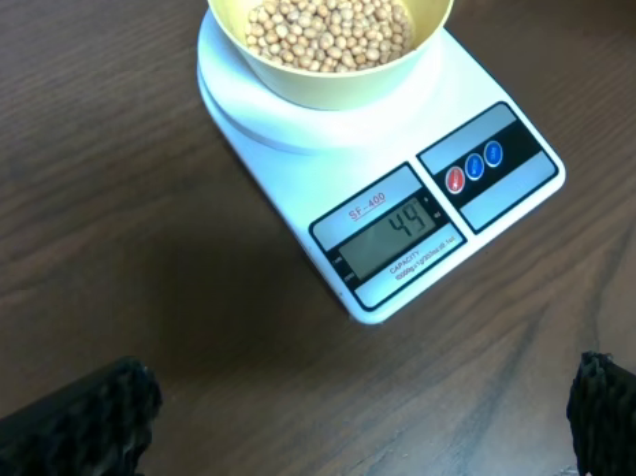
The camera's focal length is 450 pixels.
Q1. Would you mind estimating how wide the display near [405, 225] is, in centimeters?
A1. 2 cm

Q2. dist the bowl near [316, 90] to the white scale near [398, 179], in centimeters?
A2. 7 cm

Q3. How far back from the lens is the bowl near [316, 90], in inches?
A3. 8 in

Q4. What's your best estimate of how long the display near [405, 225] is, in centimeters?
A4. 5 cm

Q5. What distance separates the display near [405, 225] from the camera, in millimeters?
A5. 239 mm

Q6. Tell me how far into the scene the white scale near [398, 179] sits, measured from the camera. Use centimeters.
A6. 24 cm

